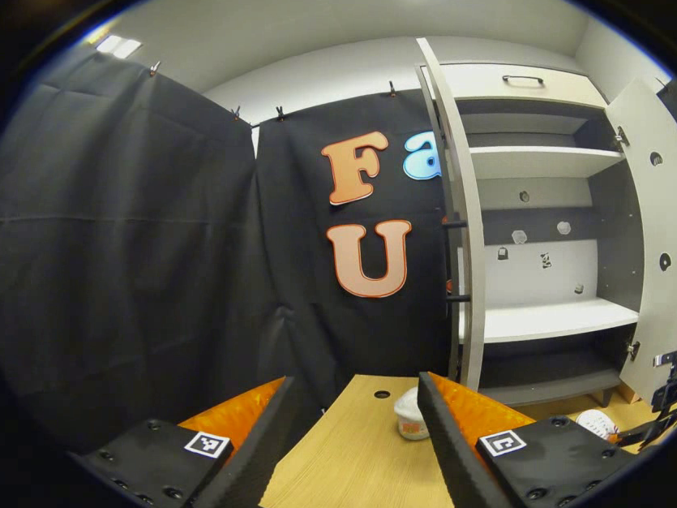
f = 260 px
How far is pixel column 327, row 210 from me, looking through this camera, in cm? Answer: 96.1 centimetres.
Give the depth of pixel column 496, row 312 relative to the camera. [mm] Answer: 594 millimetres.
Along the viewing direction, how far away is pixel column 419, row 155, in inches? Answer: 33.6 inches.
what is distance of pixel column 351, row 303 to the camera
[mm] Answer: 935 millimetres.
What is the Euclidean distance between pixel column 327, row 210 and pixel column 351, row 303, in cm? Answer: 40.3 centimetres.
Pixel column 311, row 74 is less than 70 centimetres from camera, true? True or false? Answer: False.
